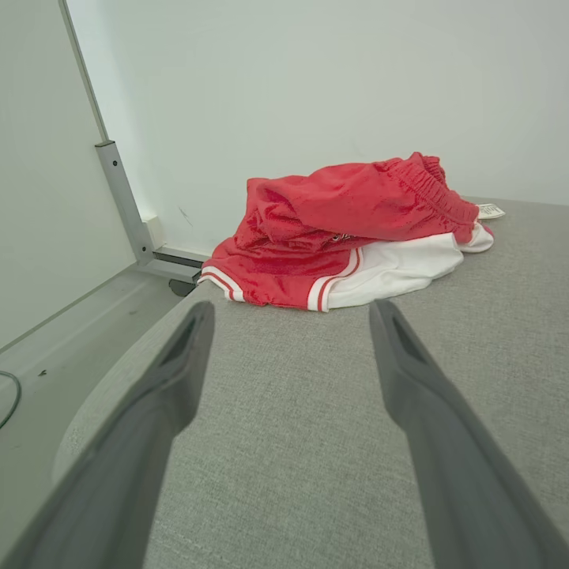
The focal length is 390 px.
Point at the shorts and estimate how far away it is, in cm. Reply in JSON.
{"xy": [351, 229], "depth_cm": 30.3}
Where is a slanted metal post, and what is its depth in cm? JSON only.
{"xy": [122, 197], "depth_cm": 90.1}
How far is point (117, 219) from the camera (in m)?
0.92
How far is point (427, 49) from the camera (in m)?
0.57
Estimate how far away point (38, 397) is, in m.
0.78
